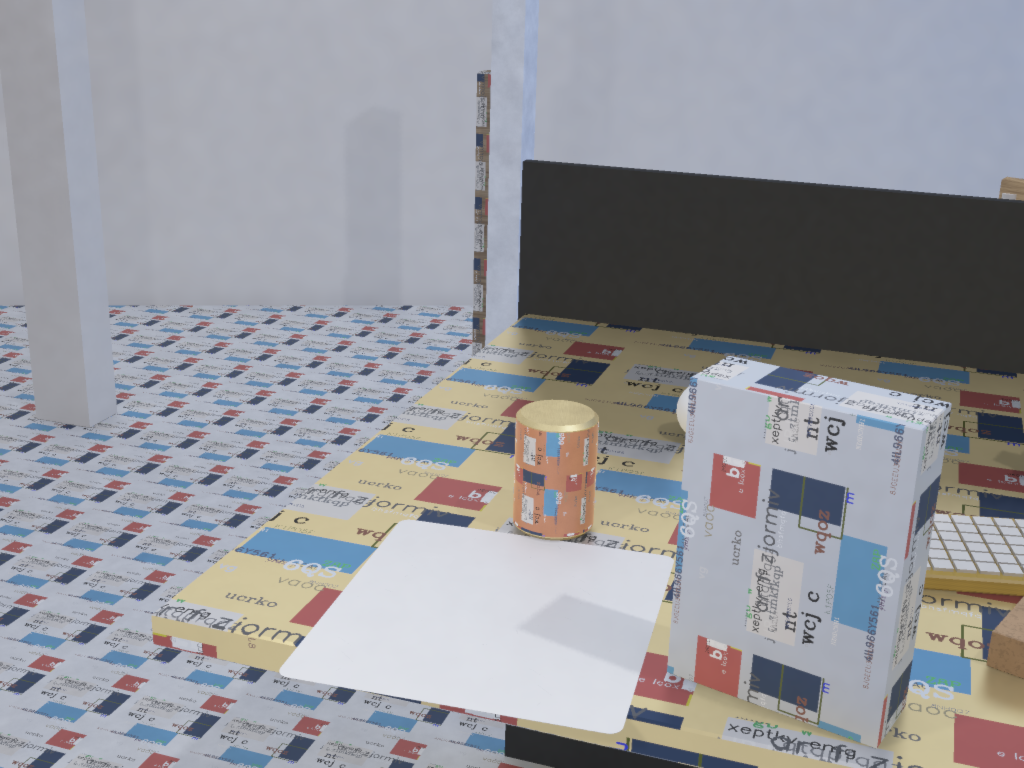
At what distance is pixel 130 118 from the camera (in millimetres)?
4297

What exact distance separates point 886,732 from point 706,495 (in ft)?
0.660

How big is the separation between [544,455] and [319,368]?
9.467 ft

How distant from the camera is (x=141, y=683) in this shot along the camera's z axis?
2.238m

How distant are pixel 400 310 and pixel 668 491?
338.3 centimetres

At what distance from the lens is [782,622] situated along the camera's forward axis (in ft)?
2.811

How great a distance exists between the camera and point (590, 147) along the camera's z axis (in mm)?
4483

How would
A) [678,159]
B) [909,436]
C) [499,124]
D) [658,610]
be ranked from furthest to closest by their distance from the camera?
1. [678,159]
2. [499,124]
3. [658,610]
4. [909,436]

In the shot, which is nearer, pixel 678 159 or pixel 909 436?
pixel 909 436

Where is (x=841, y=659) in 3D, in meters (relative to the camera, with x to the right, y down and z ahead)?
(0.220, 0.184, 0.839)

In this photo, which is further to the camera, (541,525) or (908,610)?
(541,525)

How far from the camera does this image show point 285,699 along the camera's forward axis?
2.204 metres

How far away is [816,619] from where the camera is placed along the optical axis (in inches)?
33.13

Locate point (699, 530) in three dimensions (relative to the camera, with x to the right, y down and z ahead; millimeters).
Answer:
(131, 102, 875)

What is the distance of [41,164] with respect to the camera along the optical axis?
317.1 cm

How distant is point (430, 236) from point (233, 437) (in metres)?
1.434

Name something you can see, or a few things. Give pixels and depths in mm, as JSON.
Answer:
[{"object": "can", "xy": [555, 469], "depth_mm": 1096}]

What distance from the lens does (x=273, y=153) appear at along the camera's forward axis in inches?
172.53
